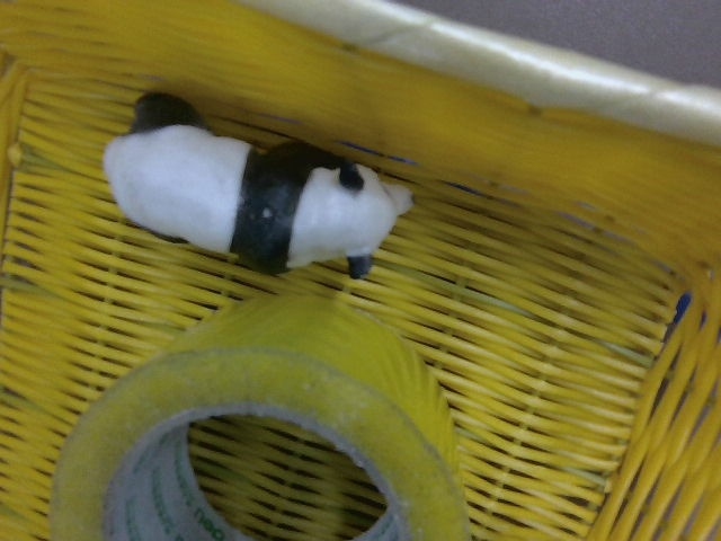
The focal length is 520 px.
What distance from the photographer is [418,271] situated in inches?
6.56

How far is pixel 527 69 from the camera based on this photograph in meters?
0.10

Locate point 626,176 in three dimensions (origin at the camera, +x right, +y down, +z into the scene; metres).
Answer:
(0.061, -0.021, 0.120)

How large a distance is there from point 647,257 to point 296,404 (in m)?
0.11

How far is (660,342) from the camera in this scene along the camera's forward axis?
161 millimetres

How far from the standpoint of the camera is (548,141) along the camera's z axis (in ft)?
0.38

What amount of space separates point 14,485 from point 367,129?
0.18 m

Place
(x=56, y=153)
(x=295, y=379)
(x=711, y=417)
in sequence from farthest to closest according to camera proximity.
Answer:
(x=56, y=153)
(x=711, y=417)
(x=295, y=379)

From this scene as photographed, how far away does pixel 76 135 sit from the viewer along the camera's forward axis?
0.547ft

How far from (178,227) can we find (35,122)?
0.08 meters

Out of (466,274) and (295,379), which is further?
(466,274)

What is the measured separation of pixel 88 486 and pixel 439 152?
129 millimetres

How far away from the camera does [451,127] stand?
0.404ft

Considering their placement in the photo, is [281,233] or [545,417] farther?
[545,417]

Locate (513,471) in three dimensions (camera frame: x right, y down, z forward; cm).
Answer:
(5.2, 6.9, 17.6)

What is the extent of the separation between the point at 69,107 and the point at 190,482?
0.13m

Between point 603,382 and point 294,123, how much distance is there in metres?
0.13

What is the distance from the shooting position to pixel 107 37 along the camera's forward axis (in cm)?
13.4

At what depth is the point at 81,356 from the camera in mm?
180

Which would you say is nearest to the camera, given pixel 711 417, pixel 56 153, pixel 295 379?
pixel 295 379

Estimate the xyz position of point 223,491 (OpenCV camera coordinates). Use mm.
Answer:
(-50, 81, 189)

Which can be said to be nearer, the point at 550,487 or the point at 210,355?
the point at 210,355

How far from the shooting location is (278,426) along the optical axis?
0.18 meters
